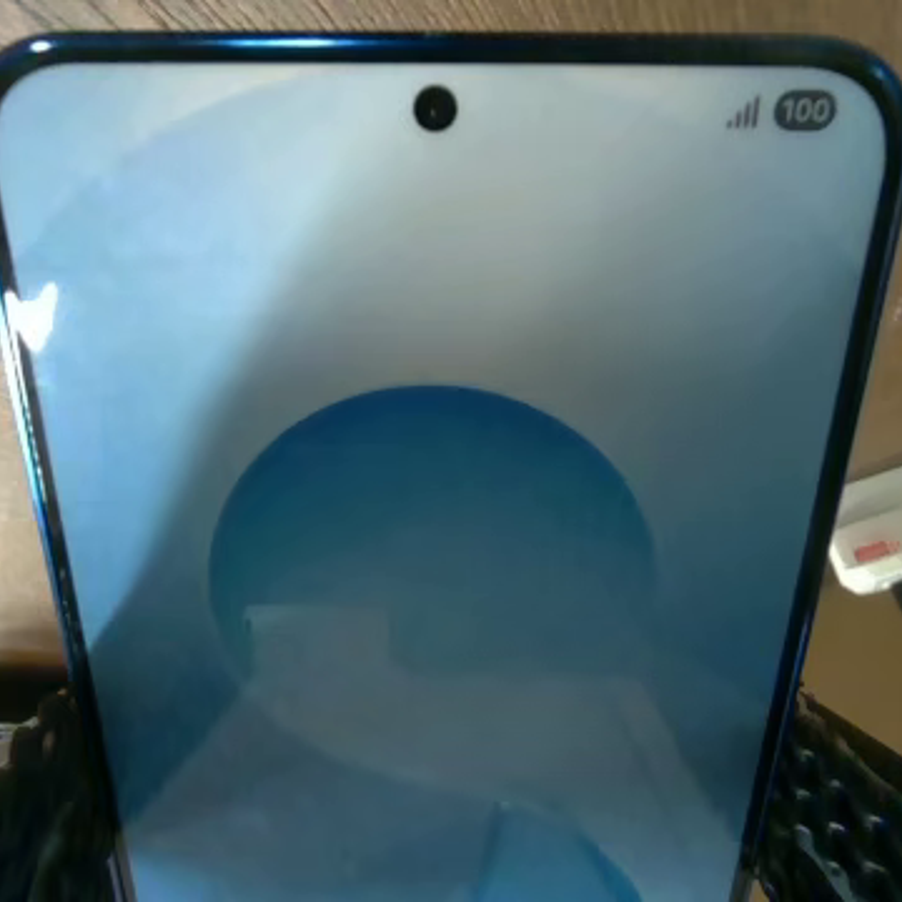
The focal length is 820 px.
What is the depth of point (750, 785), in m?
0.09
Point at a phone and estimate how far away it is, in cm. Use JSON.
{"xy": [442, 286], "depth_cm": 6.9}
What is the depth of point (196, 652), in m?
0.08
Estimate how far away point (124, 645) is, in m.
0.08
